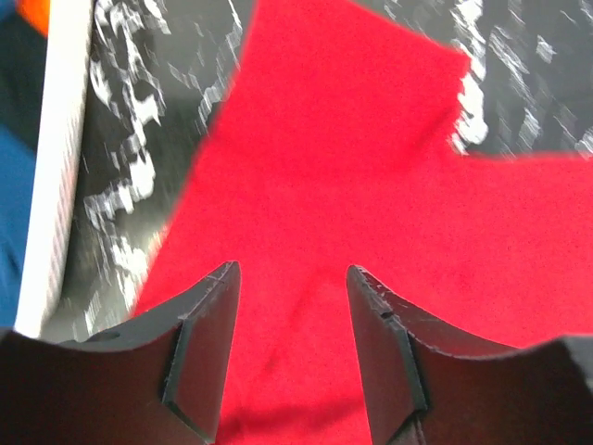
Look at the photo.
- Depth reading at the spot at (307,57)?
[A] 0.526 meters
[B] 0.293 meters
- B
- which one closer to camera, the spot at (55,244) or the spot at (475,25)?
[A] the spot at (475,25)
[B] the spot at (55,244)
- B
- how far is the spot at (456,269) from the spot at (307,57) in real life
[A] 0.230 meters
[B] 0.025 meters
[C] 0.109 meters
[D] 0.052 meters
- A
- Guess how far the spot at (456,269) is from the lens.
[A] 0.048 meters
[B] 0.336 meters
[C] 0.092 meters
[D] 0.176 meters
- B
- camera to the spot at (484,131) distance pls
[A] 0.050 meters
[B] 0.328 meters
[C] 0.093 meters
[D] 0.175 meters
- B
